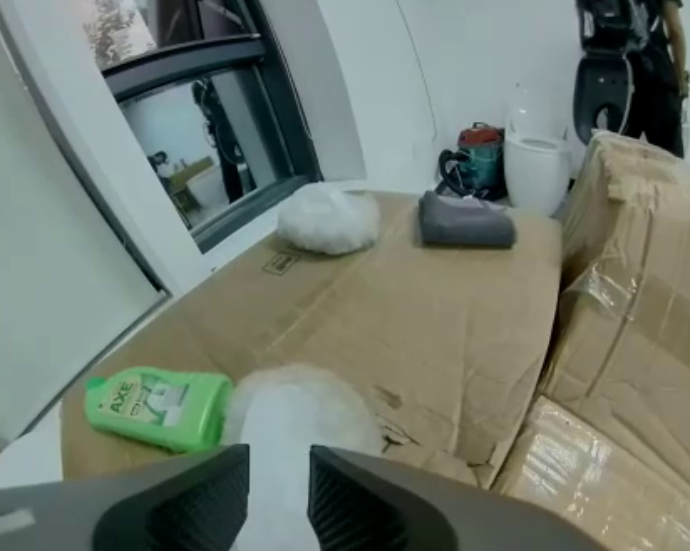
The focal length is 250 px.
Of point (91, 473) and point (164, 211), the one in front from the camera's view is point (91, 473).
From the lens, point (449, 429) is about 181 mm away.
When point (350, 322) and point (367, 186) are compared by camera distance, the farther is point (367, 186).
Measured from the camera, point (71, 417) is 188 mm away.
